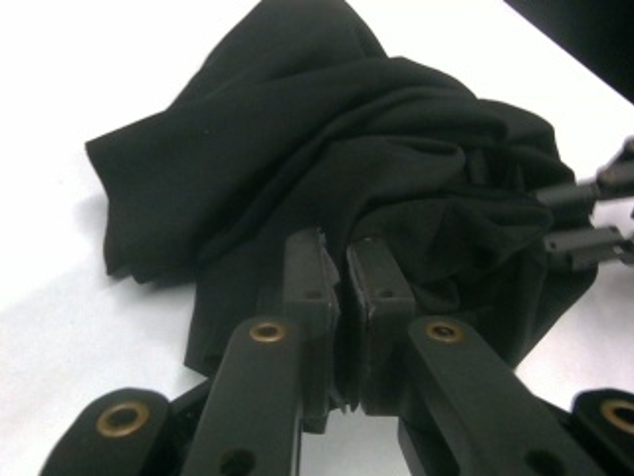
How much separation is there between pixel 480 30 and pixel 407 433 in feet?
1.390

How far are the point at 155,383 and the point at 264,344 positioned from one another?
0.328ft

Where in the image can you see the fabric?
(335, 179)

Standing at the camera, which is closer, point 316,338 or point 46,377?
point 316,338

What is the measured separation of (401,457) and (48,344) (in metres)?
0.140

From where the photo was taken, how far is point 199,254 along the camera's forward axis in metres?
0.169

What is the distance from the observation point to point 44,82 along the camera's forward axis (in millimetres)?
196

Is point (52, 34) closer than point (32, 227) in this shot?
No

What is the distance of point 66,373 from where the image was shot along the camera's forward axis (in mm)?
140

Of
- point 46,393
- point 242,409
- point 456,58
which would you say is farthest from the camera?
point 456,58

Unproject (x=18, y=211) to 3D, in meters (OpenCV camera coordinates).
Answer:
(-0.117, -0.010, 0.160)

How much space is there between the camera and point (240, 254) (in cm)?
16.5

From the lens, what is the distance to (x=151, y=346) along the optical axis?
6.11 inches

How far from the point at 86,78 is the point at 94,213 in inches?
3.16

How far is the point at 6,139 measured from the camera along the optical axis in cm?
17.3

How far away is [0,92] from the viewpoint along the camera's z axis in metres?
0.183

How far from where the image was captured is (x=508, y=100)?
1.176 feet

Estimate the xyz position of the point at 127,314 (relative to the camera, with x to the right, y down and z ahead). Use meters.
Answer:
(-0.071, 0.029, 0.157)
